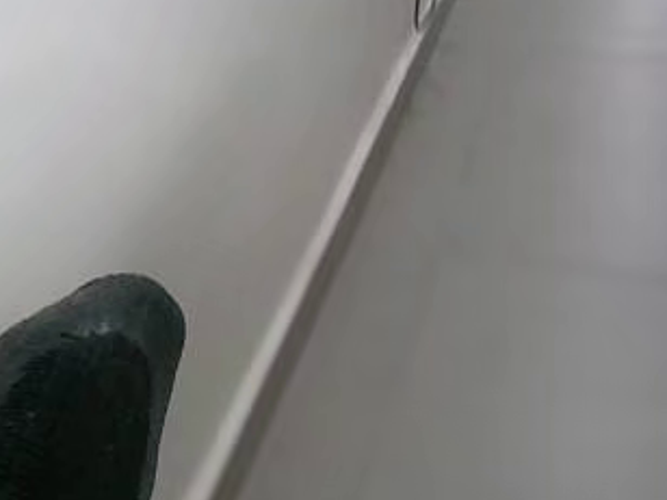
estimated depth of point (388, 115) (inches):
52.3
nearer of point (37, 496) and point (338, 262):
point (37, 496)
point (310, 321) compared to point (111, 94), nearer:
point (111, 94)
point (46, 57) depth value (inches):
23.0
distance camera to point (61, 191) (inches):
24.6
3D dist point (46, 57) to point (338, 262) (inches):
25.5
